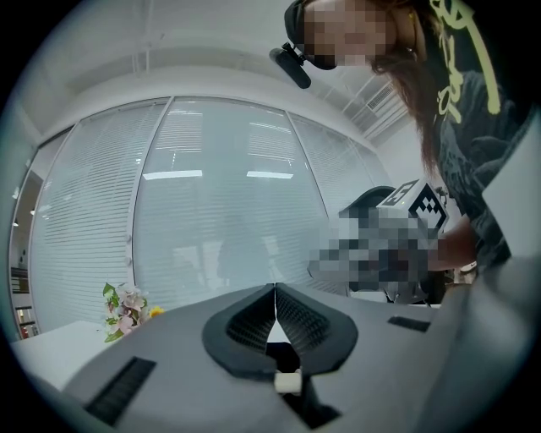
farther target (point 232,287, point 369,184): point 369,184
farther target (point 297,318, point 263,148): point 263,148
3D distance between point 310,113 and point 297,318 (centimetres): 193.0
